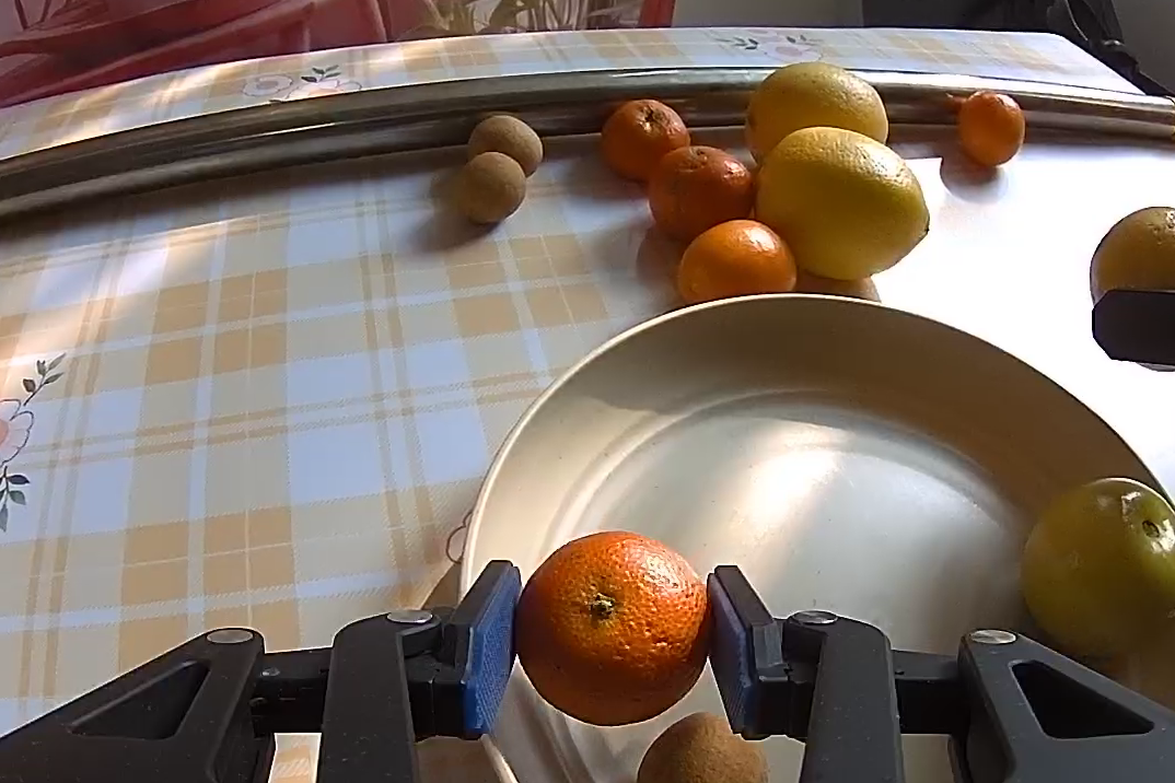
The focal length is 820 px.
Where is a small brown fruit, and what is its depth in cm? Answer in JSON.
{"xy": [701, 764], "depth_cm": 14.6}
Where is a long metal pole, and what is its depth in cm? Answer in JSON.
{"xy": [132, 158], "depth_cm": 28.0}
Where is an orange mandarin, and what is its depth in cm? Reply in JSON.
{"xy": [614, 628], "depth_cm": 12.7}
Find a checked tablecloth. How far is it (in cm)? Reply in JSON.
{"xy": [78, 360], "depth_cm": 23.0}
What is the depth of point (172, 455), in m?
0.21
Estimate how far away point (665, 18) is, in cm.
105.1
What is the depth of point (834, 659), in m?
0.09
